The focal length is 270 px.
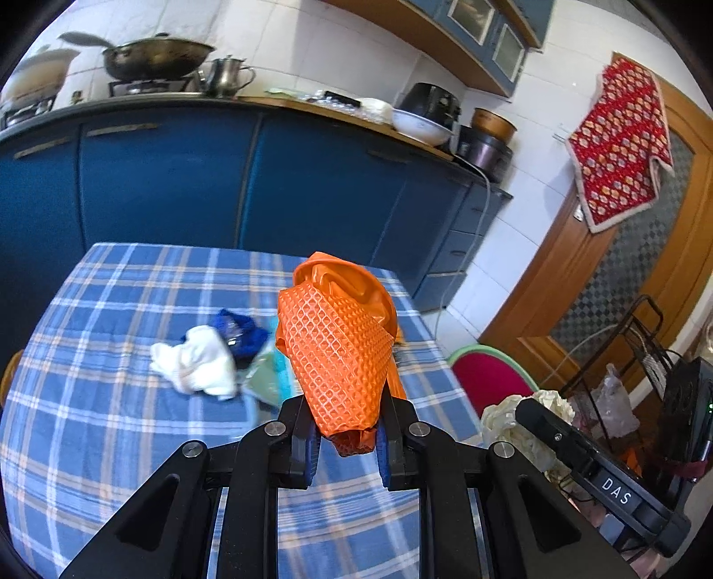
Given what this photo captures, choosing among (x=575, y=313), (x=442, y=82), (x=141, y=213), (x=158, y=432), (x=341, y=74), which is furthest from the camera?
(x=442, y=82)

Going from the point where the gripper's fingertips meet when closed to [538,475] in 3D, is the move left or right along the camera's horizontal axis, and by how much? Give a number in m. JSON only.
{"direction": "right", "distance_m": 0.051}

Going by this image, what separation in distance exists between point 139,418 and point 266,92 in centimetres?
101.8

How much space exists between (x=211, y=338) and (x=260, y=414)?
0.082 metres

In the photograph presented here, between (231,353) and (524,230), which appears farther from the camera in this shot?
(524,230)

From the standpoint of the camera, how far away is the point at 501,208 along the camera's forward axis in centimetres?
122.8

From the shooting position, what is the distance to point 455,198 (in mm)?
967

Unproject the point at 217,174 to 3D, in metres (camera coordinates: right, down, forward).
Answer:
(-0.275, -0.269, 0.478)

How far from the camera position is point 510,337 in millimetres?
1252

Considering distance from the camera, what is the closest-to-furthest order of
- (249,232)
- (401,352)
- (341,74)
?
(401,352)
(249,232)
(341,74)

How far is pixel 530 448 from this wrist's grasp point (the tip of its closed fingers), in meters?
0.141

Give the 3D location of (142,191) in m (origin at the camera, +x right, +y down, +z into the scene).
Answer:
(-0.414, -0.224, 0.399)

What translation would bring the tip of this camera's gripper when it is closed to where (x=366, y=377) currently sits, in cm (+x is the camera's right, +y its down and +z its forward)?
(0.5, -1.1, -4.5)

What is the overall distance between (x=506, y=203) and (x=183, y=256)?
143.2 centimetres

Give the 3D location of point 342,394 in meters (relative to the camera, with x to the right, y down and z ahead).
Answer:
(-0.002, 0.028, 0.082)

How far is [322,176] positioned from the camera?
621 millimetres

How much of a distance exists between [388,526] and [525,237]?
4.620ft

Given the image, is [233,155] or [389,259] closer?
[233,155]

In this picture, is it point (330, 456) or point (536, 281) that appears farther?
point (536, 281)

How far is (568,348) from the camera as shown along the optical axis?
3.332ft

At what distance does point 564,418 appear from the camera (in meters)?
0.134

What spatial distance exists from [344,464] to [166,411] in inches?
6.64

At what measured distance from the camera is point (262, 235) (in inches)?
25.45

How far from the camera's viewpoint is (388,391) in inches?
3.73

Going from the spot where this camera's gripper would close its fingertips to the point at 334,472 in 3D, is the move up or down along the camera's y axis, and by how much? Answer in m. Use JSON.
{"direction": "down", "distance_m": 0.112}

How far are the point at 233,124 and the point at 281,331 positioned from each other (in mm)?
523

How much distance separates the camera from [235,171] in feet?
1.634
